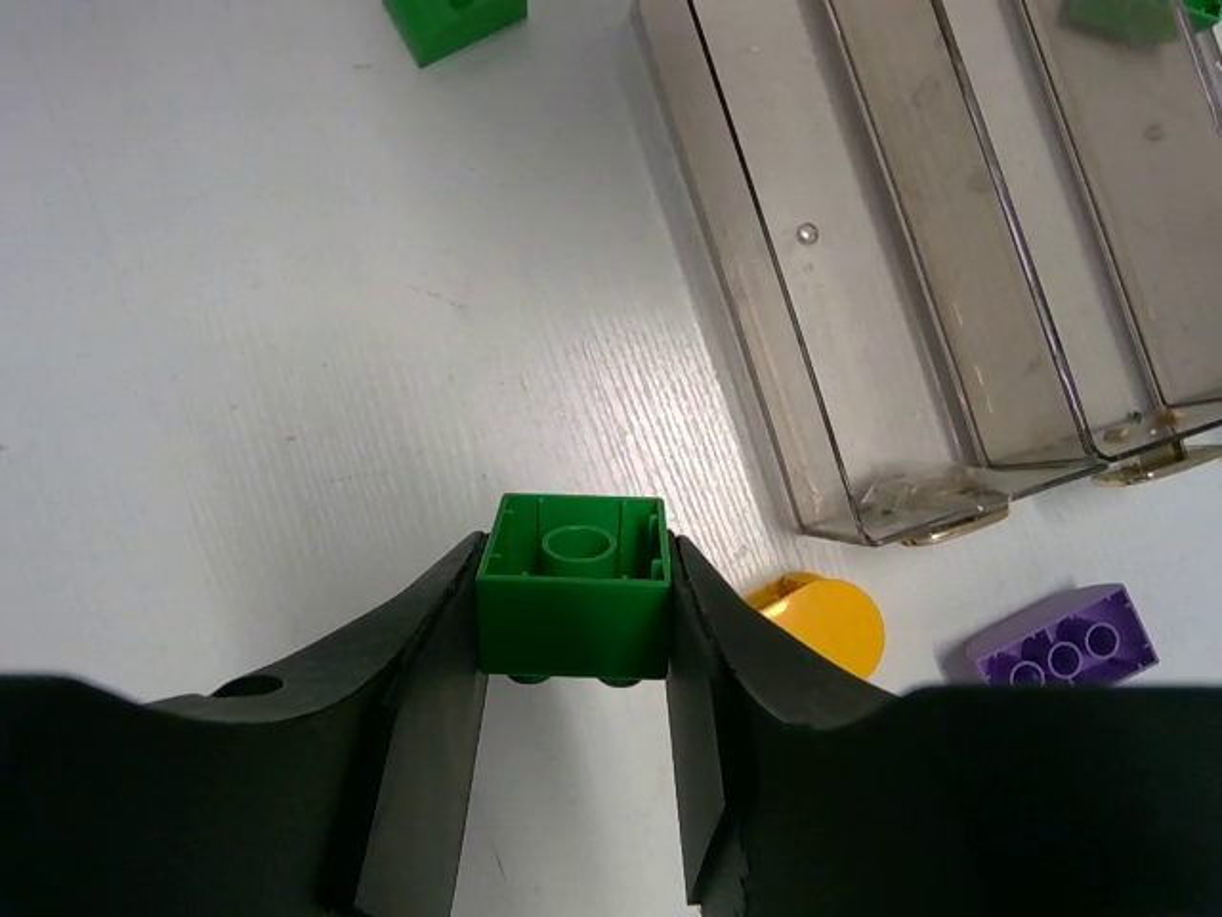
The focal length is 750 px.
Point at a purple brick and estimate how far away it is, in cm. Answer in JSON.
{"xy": [1058, 640], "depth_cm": 27.1}
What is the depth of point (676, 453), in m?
0.283
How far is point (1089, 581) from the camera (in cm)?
29.2
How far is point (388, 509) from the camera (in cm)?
27.5
